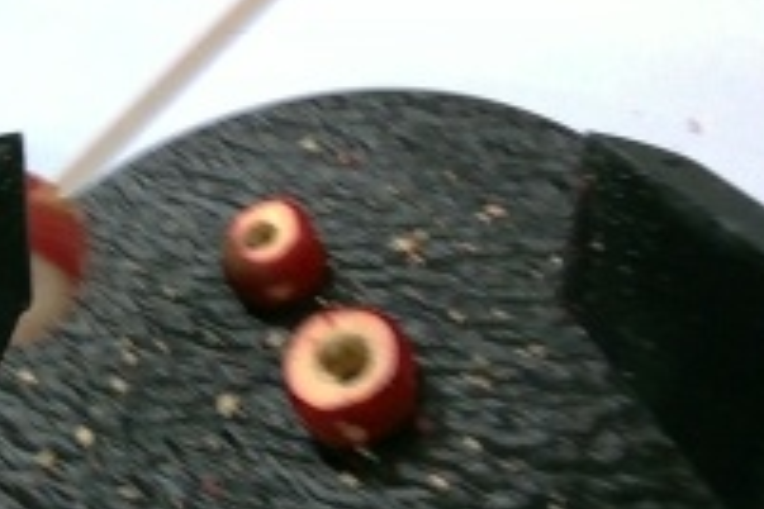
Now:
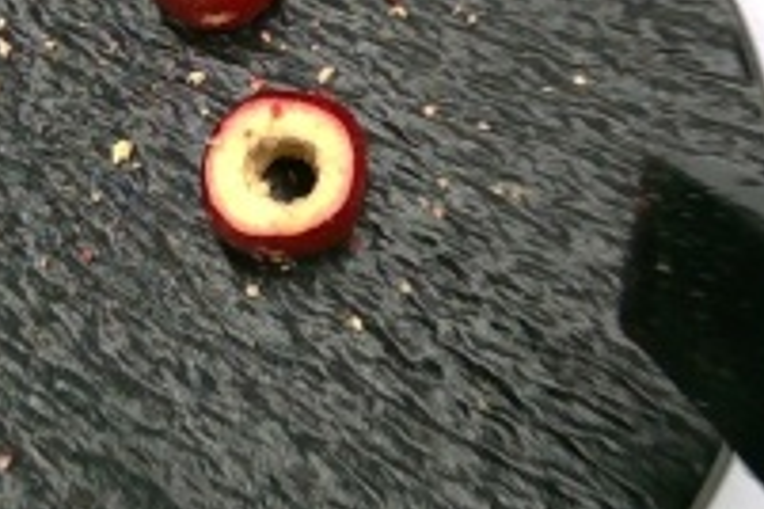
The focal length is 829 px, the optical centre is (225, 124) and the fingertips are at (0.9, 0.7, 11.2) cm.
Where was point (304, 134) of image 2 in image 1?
[353, 330]
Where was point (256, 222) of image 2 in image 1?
[331, 399]
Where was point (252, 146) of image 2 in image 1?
[316, 348]
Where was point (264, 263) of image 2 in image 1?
[351, 453]
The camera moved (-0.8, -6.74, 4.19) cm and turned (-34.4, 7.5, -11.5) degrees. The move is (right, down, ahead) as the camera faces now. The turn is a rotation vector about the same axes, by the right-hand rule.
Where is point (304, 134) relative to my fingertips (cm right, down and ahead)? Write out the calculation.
In image 1: (353, 330)
Lens distortion: small
Corrected for the turn = (353, 330) rotated by (34.4, -7.5, 11.5) degrees = (251, -171)
Parallax in y = -171 - 134 = -305 px
Pixels from centre = -171 - 124 = -295 px
Depth = (focal length * move down - pixels from centre * move ahead) / parallax = (829 * (-6.74) - (-295) * 4.19) / (-305) = (-5587.46 - (-1236.05)) / (-305) = -4351.41 / (-305) = 14.3 cm
Right of the camera = (x - centre x) * depth / focal length = (304 - 225) * 14.3 / 829 = 1.4 cm
Down from the camera = (y - centre y) * depth / focal length = (134 - 124) * 14.3 / 829 = 0.2 cm
Offset = (right, down, depth) - fingertips = (1.4, 0.2, 14.3) - (0.9, 0.7, 11.2) = (0.5, -0.5, 3.1) cm
Would the fingertips close on that exact spot? no
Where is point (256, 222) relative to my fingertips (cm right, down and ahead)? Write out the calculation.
In image 1: (331, 399)
Lens distortion: small
Corrected for the turn = (331, 399) rotated by (34.4, -7.5, 11.5) degrees = (214, -108)
Parallax in y = -108 - 222 = -330 px
Pixels from centre = -108 - 124 = -232 px
Depth = (focal length * move down - pixels from centre * move ahead) / parallax = (829 * (-6.74) - (-232) * 4.19) / (-330) = (-5587.46 - (-972.08)) / (-330) = -4615.38 / (-330) = 14.0 cm
Right of the camera = (x - centre x) * depth / focal length = (256 - 225) * 14.0 / 829 = 0.5 cm
Down from the camera = (y - centre y) * depth / focal length = (222 - 124) * 14.0 / 829 = 1.7 cm
Offset = (right, down, depth) - fingertips = (0.5, 1.7, 14.0) - (0.9, 0.7, 11.2) = (-0.4, 1.0, 2.8) cm
Would the fingertips close on that exact spot? no
